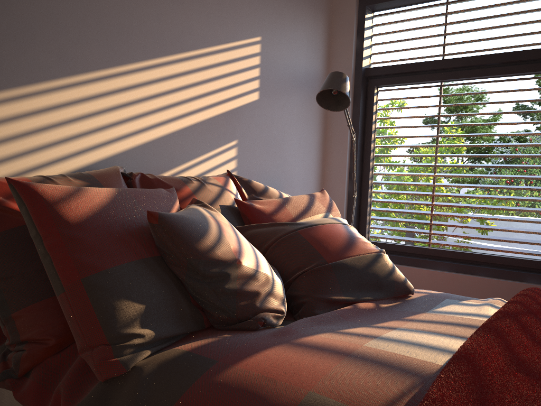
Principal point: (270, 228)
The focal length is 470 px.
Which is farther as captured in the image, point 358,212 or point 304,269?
point 358,212

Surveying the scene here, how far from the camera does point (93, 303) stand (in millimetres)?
1268

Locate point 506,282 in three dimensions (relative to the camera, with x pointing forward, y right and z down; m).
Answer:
(2.97, 1.50, 0.34)

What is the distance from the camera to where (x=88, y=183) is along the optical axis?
67.5 inches

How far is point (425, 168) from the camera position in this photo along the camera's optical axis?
3.39 meters

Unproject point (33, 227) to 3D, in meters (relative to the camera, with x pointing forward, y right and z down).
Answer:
(1.29, -0.66, 0.00)

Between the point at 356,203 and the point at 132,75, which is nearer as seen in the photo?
the point at 132,75

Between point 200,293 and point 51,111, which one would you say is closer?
point 200,293

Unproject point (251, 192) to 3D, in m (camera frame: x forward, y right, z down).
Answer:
(2.50, -0.10, -0.20)

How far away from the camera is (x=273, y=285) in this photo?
1.61m

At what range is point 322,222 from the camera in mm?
2067

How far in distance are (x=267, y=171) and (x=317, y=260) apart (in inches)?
52.8

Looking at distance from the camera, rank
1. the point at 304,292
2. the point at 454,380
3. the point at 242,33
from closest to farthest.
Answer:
the point at 454,380 < the point at 304,292 < the point at 242,33

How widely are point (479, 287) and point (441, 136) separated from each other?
1080 mm

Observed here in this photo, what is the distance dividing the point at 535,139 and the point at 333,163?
137 cm

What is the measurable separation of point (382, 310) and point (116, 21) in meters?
1.67

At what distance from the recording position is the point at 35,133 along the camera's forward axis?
1808 mm

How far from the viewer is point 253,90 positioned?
2.87 m

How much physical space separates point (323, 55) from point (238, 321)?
8.57 feet

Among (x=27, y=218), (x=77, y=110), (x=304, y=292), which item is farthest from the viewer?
(x=77, y=110)

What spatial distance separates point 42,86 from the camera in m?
1.81

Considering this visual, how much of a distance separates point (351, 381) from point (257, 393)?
0.72 ft

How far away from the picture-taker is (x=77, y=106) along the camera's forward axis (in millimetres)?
1939
